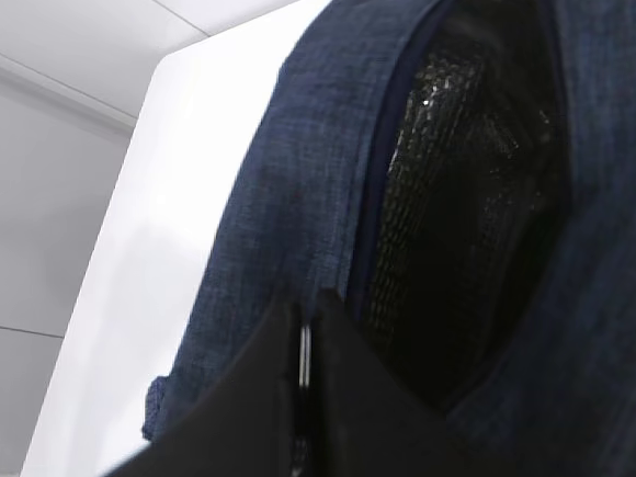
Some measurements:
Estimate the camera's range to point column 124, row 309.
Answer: 63.8 cm.
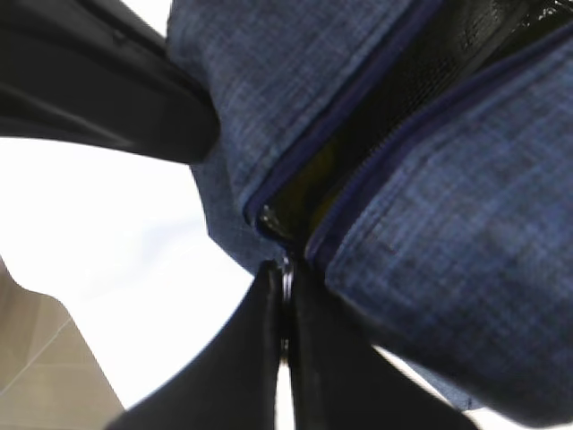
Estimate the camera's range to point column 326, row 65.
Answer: 10.4 cm.
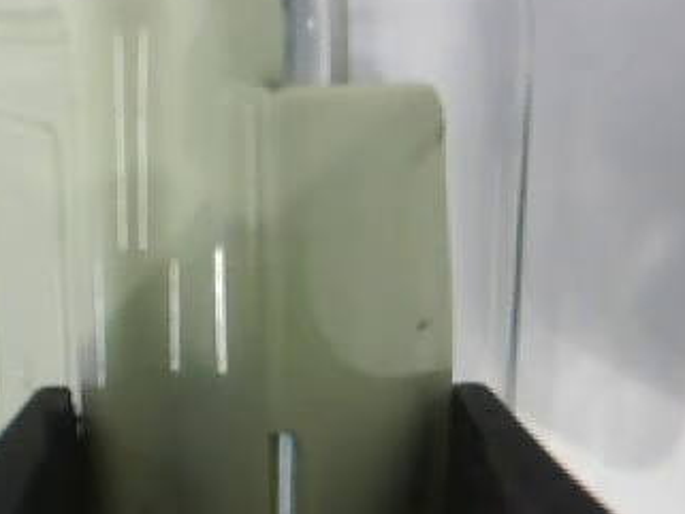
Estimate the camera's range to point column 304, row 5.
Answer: 8.5 cm.
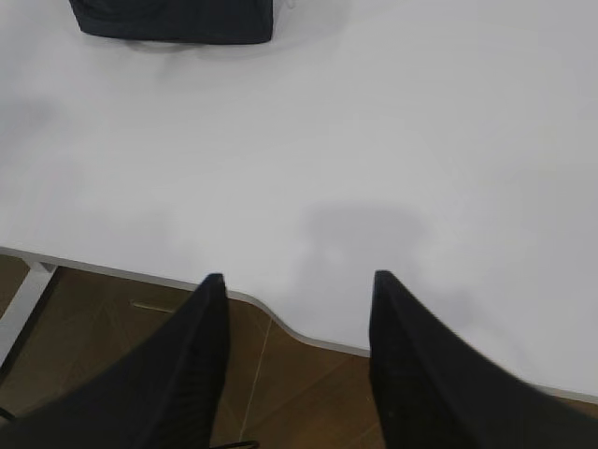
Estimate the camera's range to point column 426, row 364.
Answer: 7.7 cm.
